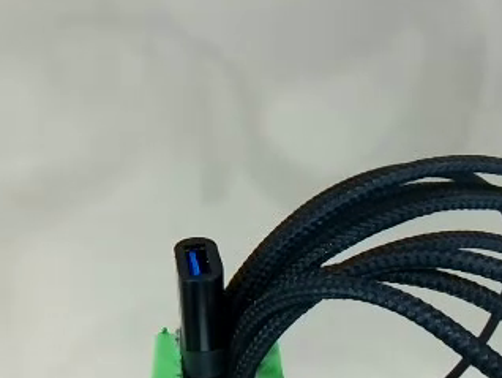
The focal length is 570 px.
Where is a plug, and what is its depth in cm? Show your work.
Location: (201, 291)
Edges: (181, 311), (223, 307)
Apparent size = √((223 − 181)² + (311 − 307)²) = 42 px
Actual size ≈ 1.0 cm
Depth = focal length × actual size / apparent size = 570 × 1.0 / 42 = 13.6 cm
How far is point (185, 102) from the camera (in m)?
0.26
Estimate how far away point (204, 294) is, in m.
0.13
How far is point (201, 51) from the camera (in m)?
0.25
